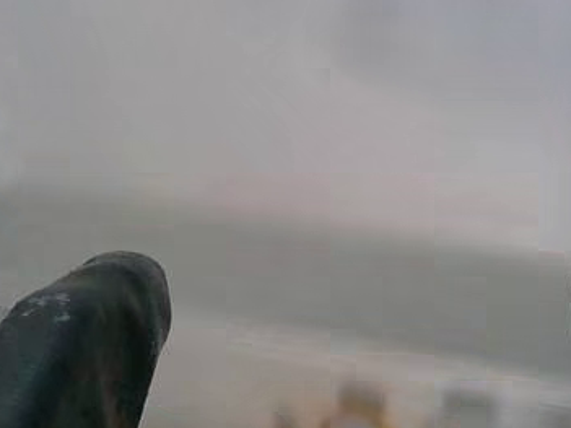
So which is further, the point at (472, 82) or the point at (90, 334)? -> point at (472, 82)
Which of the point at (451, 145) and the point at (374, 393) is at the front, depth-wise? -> point at (451, 145)
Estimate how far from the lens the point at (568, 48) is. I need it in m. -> 0.223
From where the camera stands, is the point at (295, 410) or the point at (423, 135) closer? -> point at (423, 135)
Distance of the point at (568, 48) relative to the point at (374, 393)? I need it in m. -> 0.239
